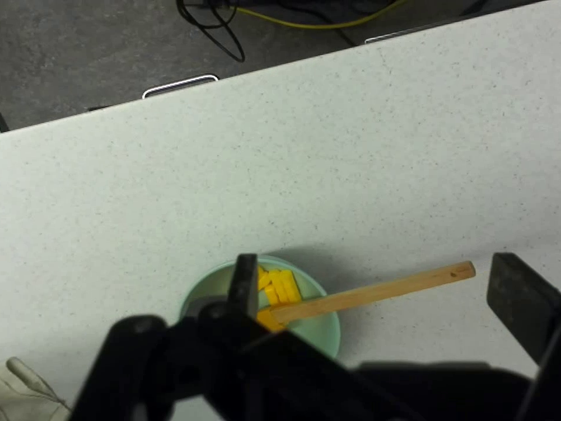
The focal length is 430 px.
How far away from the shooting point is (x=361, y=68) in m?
0.440

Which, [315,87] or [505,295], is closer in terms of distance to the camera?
[505,295]

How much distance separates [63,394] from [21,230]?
0.227 meters

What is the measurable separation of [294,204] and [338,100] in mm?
123

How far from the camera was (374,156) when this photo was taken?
0.464 meters

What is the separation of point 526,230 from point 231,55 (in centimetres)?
106.5

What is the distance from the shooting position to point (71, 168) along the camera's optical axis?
0.486 metres

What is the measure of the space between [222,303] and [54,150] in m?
0.442

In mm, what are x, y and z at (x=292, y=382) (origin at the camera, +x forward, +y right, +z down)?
(83, 2, 33)

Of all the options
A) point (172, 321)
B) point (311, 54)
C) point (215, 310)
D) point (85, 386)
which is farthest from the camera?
point (311, 54)

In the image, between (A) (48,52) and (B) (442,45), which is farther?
(A) (48,52)

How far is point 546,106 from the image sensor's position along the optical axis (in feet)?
1.461

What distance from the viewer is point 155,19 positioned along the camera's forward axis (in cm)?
130.7

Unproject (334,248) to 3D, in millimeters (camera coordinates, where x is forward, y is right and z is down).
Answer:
(496, 63, 44)

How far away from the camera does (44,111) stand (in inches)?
55.29

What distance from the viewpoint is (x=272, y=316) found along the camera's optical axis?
0.475 metres

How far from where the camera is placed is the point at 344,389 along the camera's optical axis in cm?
7.9
